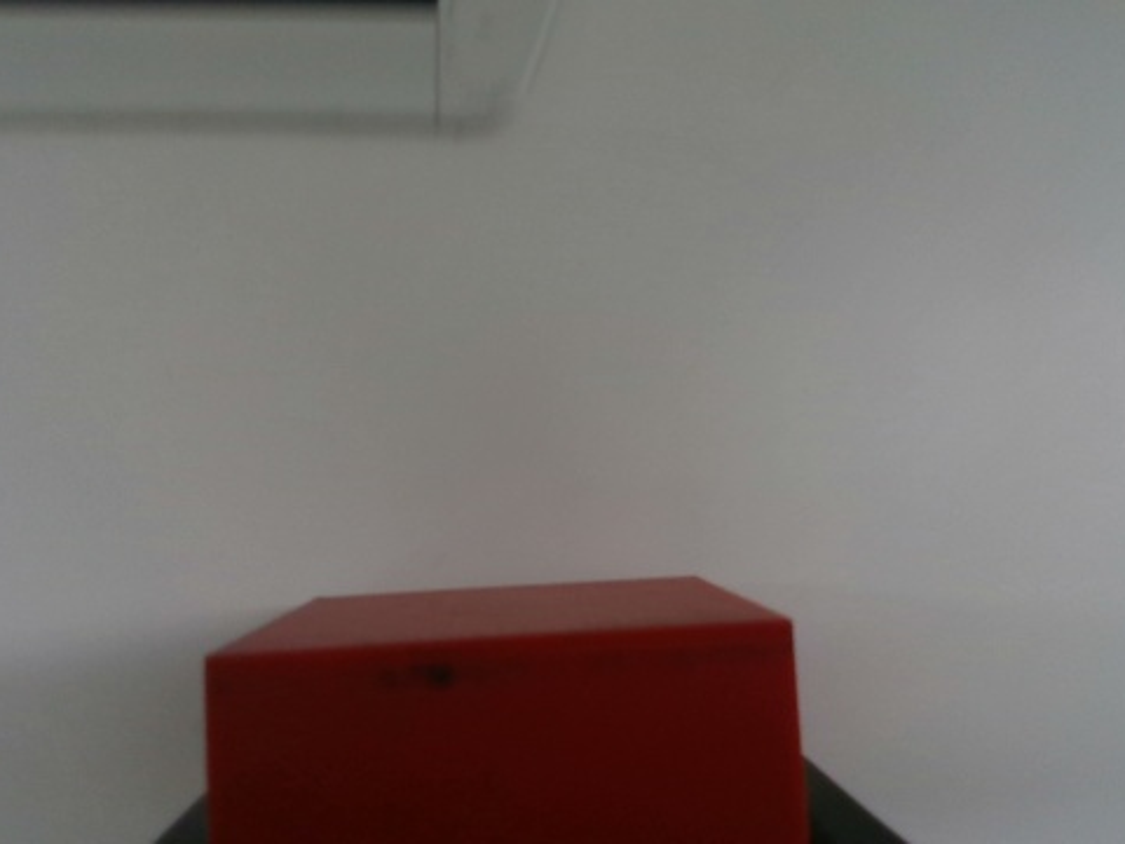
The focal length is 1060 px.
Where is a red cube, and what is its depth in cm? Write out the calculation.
Location: (519, 713)
Edge pixels: (207, 711), (795, 711)
Size in pixels = 795 − 207 = 588 px
Physical size ≈ 5.8 cm
Depth = focal length × physical size / size in pixels = 1060 × 5.8 / 588 = 10.5 cm
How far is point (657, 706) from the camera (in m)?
0.11
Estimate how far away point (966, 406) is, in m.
0.15
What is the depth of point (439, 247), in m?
0.15
